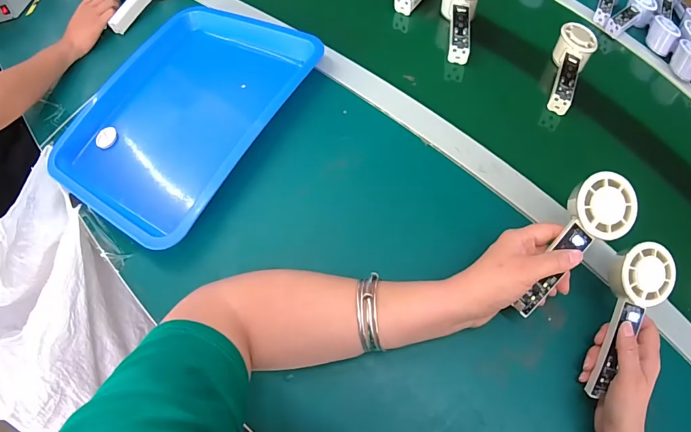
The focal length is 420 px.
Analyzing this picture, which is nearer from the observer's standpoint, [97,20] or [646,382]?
[646,382]

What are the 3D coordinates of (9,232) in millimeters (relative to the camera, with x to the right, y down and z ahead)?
(-425, 18, 401)

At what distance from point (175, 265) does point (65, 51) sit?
454mm

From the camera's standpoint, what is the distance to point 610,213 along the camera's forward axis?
0.309 m

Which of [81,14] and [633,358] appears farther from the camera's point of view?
[81,14]

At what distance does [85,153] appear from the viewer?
0.475 m

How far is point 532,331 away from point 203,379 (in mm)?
306

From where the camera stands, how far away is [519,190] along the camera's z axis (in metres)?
0.441

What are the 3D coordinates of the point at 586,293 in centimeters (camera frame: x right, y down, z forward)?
(25.3, 8.0, 38.1)

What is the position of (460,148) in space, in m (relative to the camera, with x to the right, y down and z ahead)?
(0.133, -0.078, 0.467)

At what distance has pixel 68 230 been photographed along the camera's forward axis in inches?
17.42

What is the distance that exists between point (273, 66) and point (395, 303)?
0.355m

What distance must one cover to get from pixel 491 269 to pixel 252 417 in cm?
25.1

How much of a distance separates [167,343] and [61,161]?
38.2 cm

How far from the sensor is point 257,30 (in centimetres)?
53.3

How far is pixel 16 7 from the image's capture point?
66.9 centimetres

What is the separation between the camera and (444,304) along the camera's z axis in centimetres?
33.3

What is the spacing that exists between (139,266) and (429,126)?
1.205ft

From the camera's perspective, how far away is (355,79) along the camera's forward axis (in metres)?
0.517

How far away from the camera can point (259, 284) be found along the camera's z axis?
334 millimetres
